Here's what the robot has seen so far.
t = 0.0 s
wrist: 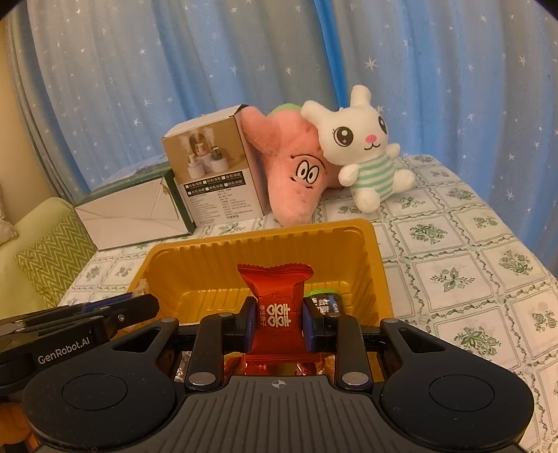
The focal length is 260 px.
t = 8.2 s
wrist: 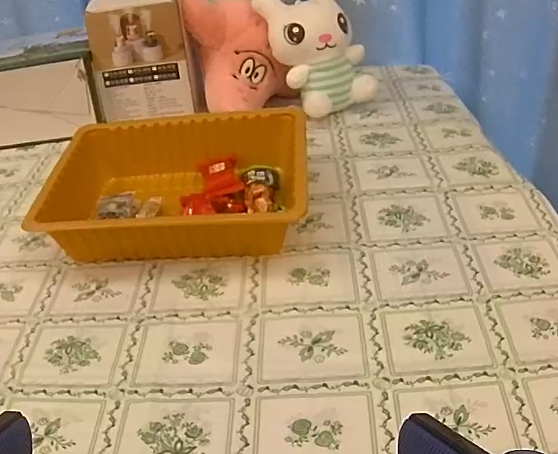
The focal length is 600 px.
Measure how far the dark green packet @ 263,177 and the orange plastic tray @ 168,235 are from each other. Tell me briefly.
~15.1 cm
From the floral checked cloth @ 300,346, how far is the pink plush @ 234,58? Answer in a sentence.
My estimate is 48.8 cm.
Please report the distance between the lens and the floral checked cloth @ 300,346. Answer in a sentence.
The camera is 48.9 cm from the floral checked cloth @ 300,346.
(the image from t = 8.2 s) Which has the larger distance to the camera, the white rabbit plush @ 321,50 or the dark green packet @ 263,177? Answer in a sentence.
It's the white rabbit plush.
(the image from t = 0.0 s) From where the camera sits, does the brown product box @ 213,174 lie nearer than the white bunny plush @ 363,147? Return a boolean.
false
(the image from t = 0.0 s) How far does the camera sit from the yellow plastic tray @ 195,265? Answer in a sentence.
I'd say 31.3 cm.
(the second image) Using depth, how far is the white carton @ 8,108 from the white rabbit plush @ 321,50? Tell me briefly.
Around 45.7 cm, point to point.
